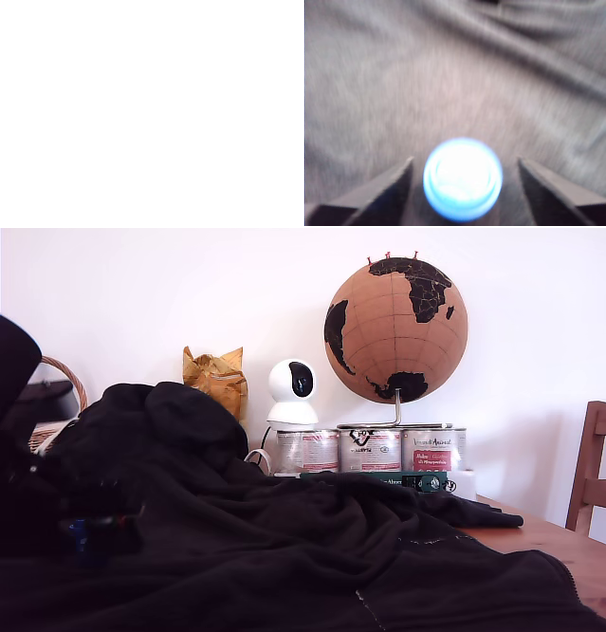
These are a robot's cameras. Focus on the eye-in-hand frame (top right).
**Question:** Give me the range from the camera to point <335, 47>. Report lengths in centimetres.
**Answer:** From where the picture was taken, point <335, 47> is about 20.4 centimetres away.

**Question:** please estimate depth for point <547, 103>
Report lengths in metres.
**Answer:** From the viewpoint of this photo, point <547, 103> is 0.172 metres away.

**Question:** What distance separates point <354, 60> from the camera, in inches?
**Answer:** Measured from the camera, point <354, 60> is 7.6 inches away.

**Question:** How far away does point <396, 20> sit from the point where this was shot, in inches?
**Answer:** In this image, the depth of point <396, 20> is roughly 9.0 inches.

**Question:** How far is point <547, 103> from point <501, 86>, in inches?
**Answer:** Between point <547, 103> and point <501, 86>, the distance is 1.5 inches.

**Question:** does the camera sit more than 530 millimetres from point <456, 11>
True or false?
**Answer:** False

